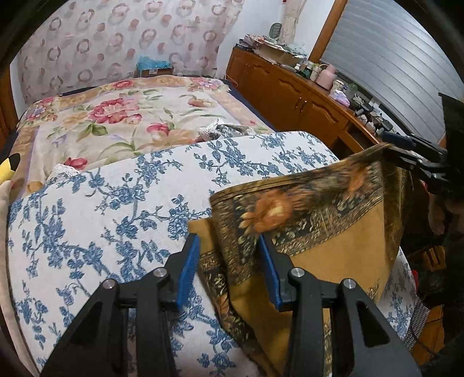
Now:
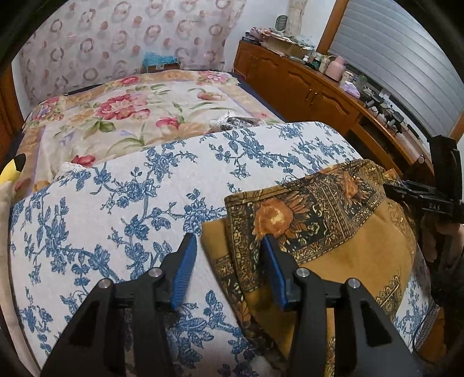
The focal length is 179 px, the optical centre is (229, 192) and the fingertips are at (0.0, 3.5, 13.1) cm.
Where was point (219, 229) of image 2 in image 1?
[204, 227]
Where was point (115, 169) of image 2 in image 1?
[108, 174]
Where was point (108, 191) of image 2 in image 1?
[102, 194]
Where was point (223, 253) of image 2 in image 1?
[206, 250]
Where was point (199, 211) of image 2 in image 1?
[183, 215]
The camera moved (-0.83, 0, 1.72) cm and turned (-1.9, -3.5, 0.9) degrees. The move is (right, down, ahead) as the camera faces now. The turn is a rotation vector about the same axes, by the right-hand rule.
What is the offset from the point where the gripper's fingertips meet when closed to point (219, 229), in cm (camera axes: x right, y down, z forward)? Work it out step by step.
Match in image 1: (204, 227)
Lens distortion: small
Corrected for the turn = (204, 227) rotated by (1.9, 3.5, -0.9) degrees = (216, 221)
Disparity in y = 221 - 229 = -8 px, too small to triangulate
Depth by eye ~ 12.4 cm
Right of the camera = (x - centre x) * depth / focal length = (219 - 229) * 12.4 / 179 = -0.7 cm
Down from the camera = (y - centre y) * depth / focal length = (229 - 192) * 12.4 / 179 = 2.6 cm
From the fingertips = (right, down, depth) - fingertips = (-0.7, 2.6, 12.4) - (0.0, 3.5, 13.1) = (-0.7, -0.9, -0.7) cm
Is that point where the fingertips would close? maybe
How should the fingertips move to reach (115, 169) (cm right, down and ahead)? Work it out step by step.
Match in image 1: (108, 174)
Lens distortion: too large to triangulate
Depth by eye ~ 14.6 cm
Right of the camera ~ -11.0 cm
Down from the camera ~ -2.2 cm
From the fingertips = (right, down, depth) - fingertips = (-11.0, -2.2, 14.6) - (0.0, 3.5, 13.1) = (-11.0, -5.7, 1.5) cm
Is that point where the fingertips would close? no
